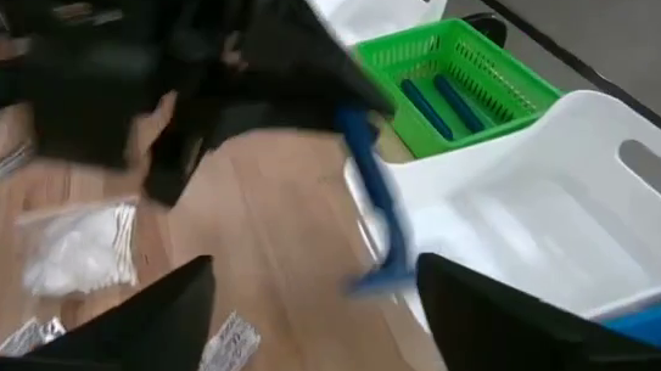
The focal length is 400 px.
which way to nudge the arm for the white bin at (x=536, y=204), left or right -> right
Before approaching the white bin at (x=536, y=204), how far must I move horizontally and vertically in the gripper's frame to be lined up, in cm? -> right 18.4 cm; down 5.5 cm
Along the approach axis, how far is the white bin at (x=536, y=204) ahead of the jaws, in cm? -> 18.9 cm
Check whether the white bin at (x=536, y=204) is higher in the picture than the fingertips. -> yes
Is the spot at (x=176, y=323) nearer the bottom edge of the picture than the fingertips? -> yes
